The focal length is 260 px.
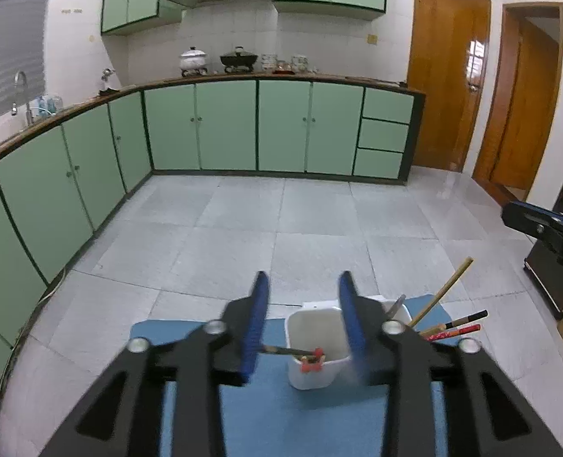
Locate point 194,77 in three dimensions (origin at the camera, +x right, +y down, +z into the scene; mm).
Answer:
(-676, -1107, 1617)

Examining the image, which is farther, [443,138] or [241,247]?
[443,138]

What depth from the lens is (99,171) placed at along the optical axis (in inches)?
51.59

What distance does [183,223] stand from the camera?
58.56 inches

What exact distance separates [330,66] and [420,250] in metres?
1.668

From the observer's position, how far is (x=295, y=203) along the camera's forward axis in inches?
66.38

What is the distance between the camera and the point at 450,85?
179.3 centimetres

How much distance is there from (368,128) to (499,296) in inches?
55.07

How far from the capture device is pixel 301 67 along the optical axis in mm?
1562

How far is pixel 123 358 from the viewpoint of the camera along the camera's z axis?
67mm

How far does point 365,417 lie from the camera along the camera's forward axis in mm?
274

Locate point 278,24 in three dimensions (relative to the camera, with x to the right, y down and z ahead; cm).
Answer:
(-6.7, -170.4, 168.7)

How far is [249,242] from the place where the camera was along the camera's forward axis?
4.479 ft

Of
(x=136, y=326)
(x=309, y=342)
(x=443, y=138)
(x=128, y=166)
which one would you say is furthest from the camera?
(x=443, y=138)

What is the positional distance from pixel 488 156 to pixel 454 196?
83.9cm

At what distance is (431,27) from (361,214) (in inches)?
74.01

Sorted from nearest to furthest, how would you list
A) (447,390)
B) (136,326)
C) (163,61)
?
(447,390) → (136,326) → (163,61)

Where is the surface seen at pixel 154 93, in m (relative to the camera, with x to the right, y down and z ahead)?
(-0.992, -1.009, 1.614)

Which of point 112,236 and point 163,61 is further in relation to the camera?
point 163,61

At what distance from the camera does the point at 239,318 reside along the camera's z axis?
9.8 cm

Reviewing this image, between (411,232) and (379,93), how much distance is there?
96.3cm

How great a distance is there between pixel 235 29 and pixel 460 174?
2.678 metres

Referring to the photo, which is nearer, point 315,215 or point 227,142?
point 315,215
